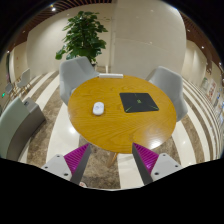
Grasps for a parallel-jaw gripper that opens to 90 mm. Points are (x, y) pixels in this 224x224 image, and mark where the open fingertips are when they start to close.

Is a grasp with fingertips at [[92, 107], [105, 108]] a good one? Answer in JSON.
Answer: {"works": true}

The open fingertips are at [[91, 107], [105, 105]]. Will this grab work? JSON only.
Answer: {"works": true}

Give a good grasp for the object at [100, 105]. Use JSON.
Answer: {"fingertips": [[92, 109], [105, 109]]}

